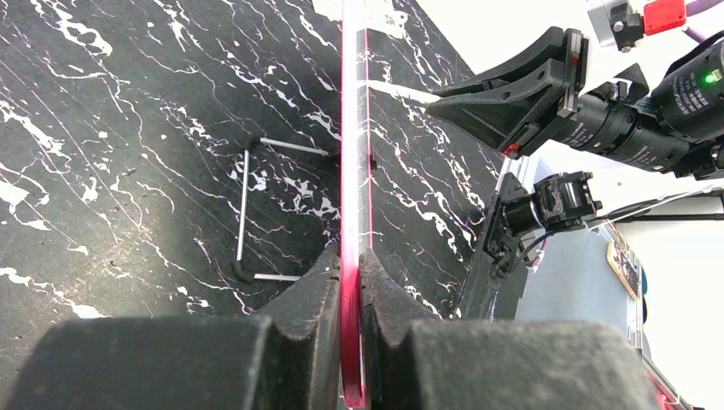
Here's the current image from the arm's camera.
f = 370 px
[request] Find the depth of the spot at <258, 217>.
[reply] 38.0 centimetres
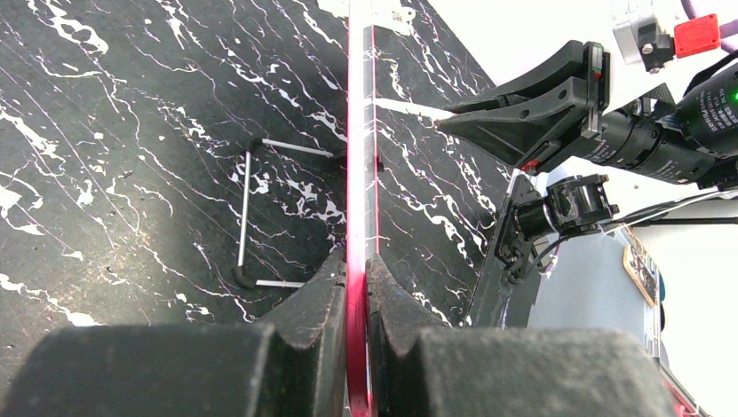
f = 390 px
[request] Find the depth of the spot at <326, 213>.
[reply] 42.8 centimetres
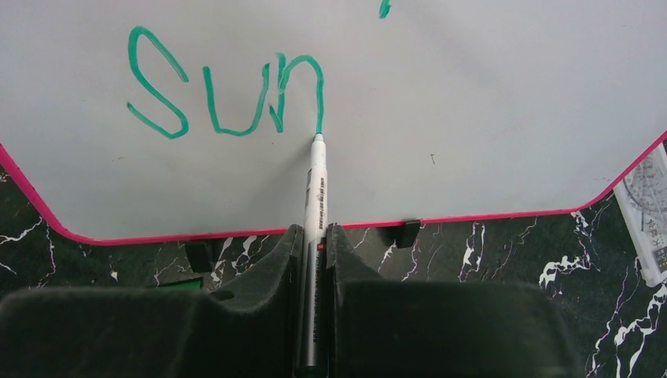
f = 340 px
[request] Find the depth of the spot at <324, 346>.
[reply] 9.8 centimetres
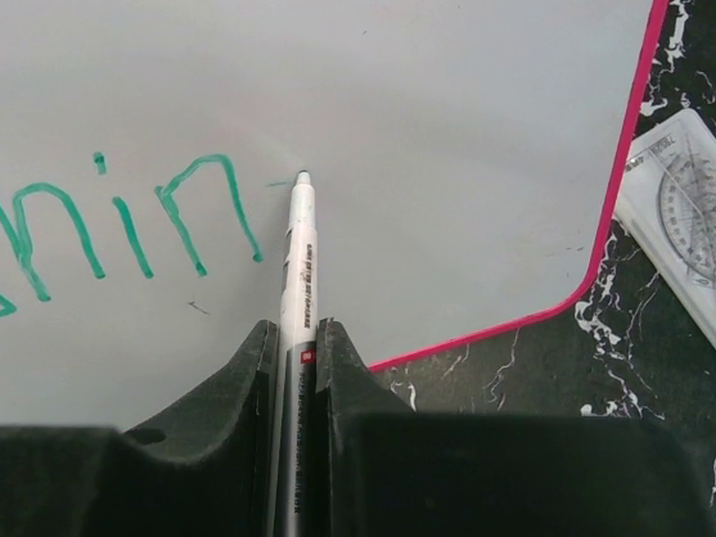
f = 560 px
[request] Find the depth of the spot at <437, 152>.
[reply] 19.4 centimetres
